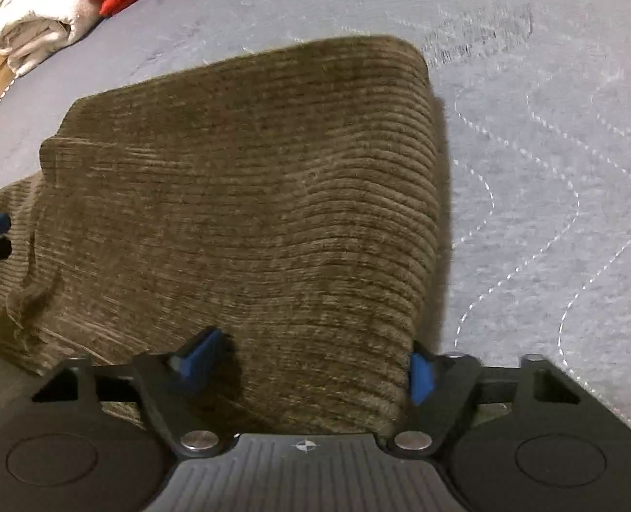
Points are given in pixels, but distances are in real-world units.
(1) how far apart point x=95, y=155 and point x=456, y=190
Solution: ~10.5 in
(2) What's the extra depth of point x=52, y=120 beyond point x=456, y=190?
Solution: ~12.2 in
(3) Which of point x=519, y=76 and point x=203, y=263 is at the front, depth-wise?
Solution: point x=203, y=263
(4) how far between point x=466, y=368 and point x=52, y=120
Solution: ~28.7 in
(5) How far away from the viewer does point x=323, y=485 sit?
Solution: ~1.9 in
